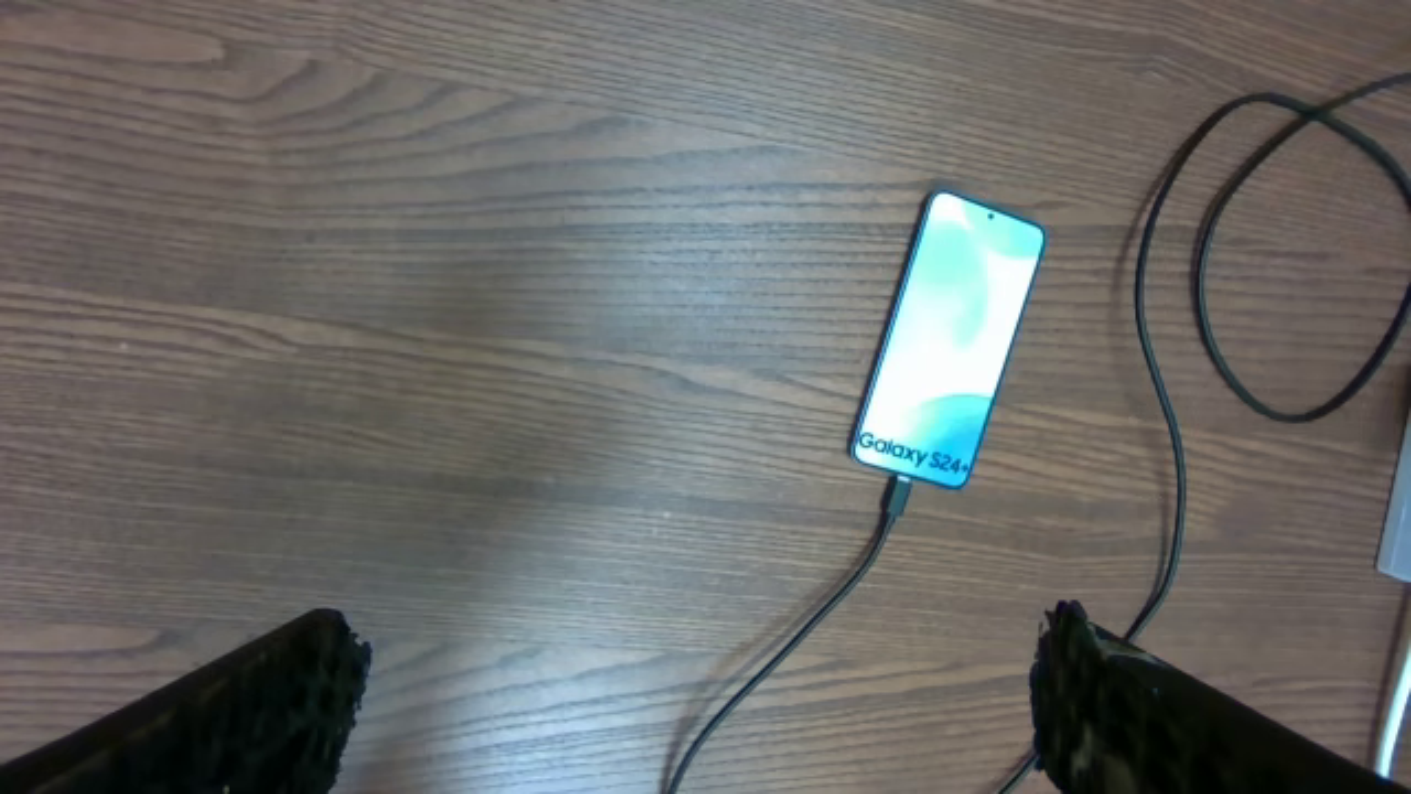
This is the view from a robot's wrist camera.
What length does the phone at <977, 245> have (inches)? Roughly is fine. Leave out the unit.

6

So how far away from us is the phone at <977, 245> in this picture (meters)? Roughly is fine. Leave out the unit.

0.40

